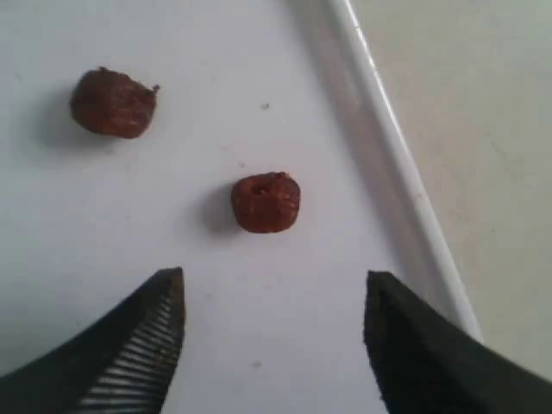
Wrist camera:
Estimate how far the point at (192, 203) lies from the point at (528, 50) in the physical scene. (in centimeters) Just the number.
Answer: 14.8
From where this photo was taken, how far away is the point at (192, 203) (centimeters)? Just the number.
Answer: 16.4
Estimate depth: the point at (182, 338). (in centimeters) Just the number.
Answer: 11.8
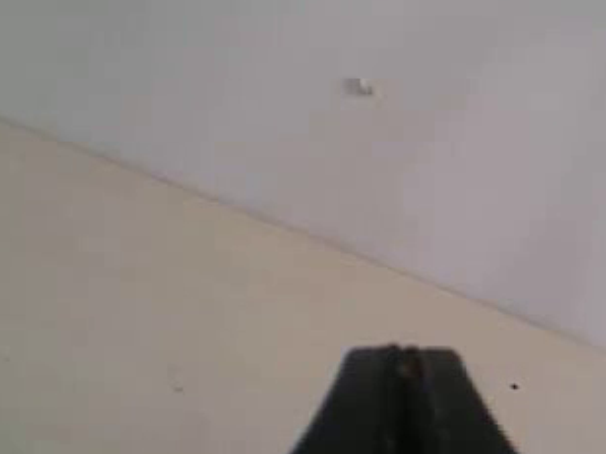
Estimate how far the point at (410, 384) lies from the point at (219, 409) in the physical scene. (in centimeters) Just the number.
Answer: 41.9
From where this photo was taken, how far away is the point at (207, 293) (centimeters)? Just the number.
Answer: 60.7
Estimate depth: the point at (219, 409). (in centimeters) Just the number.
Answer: 51.2
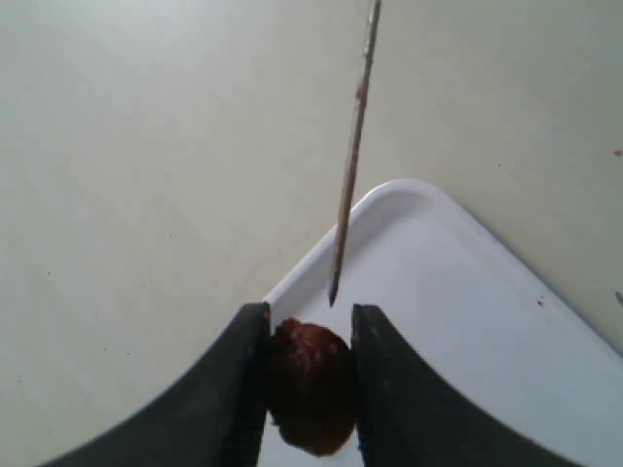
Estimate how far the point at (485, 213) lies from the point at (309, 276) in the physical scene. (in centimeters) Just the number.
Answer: 10.0
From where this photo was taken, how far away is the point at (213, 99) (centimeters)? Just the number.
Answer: 30.5
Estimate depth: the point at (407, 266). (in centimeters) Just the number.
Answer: 25.4
